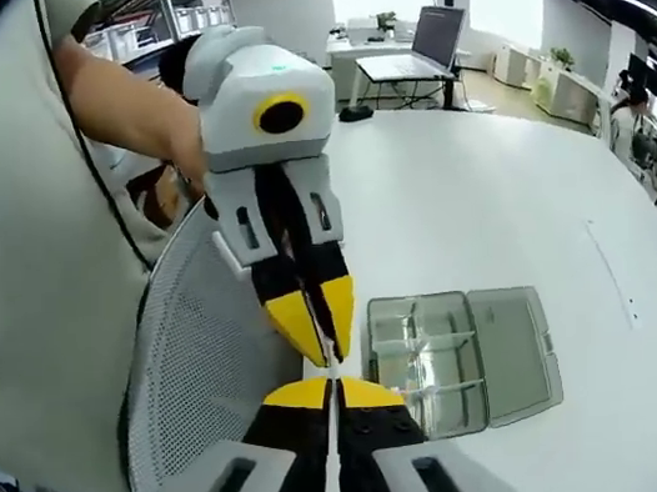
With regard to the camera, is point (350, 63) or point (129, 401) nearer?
point (129, 401)

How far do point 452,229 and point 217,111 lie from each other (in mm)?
385

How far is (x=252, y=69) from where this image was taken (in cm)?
9.9

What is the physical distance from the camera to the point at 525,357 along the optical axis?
234mm

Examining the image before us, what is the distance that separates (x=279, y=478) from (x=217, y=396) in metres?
0.236

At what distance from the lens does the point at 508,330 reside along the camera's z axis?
0.849ft

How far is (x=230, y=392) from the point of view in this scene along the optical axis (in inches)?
9.46

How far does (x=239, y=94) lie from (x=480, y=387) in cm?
31.3

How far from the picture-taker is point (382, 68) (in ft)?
2.394

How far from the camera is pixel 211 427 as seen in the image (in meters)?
0.198

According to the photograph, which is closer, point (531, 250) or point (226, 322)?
point (226, 322)

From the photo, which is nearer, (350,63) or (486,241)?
(486,241)

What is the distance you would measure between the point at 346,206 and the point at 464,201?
0.216 meters

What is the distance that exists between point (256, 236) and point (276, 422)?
0.320ft

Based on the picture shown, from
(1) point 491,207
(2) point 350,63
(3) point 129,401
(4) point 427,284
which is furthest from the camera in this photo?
(2) point 350,63

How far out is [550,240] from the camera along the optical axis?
0.349 metres

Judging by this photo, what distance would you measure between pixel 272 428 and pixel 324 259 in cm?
10.0

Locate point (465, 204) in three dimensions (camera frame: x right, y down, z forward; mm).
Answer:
(245, -78, 425)

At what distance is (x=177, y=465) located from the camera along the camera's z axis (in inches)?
5.51

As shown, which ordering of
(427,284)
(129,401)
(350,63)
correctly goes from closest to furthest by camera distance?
(129,401)
(427,284)
(350,63)

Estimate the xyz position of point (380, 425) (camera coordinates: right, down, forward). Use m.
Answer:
(0.016, 0.055, 0.067)

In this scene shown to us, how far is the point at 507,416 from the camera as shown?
18.9 centimetres

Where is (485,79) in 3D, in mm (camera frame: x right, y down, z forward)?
(2681, -2900, 3253)
